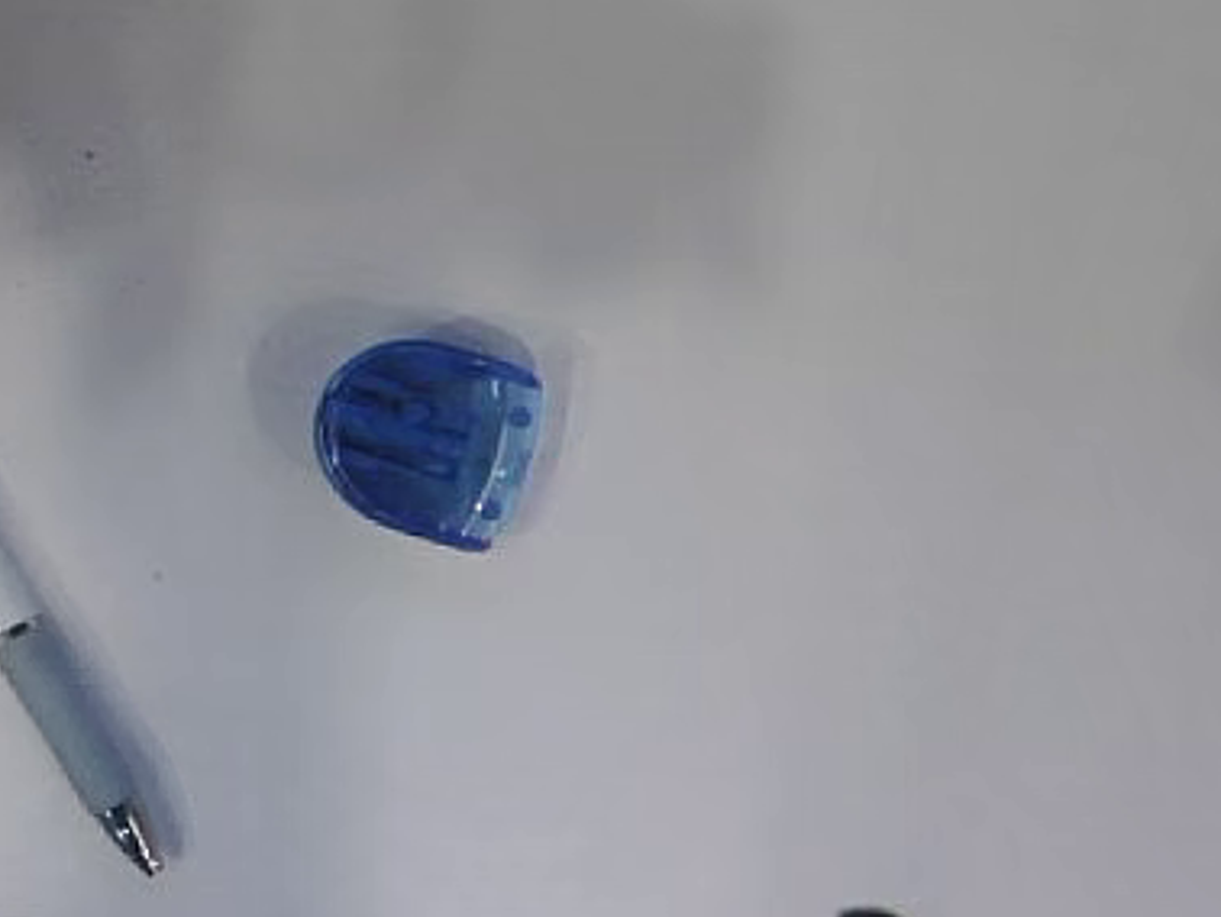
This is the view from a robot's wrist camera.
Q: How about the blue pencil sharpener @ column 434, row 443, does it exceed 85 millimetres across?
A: no
